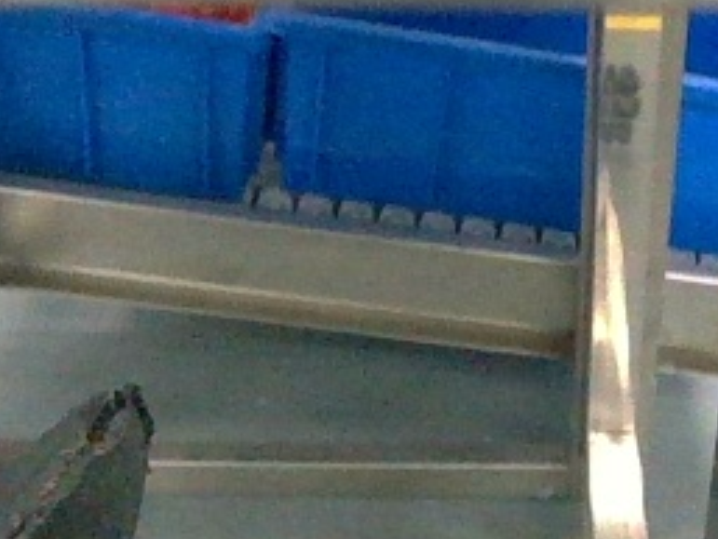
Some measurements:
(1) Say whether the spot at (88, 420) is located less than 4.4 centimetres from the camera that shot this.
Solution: Nope
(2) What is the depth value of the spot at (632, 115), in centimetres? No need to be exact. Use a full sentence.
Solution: The estimated depth of the spot at (632, 115) from the camera is 72 centimetres.
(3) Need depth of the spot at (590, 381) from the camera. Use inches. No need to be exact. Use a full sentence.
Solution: The z-distance from the camera to the spot at (590, 381) is 33 inches.
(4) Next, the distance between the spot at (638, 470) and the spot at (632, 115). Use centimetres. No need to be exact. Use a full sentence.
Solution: The direct distance between the spot at (638, 470) and the spot at (632, 115) works out to 28 centimetres.
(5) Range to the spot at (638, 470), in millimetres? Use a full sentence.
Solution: From where the picture was taken, the spot at (638, 470) is about 833 millimetres away.
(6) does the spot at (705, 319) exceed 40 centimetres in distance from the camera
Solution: Yep
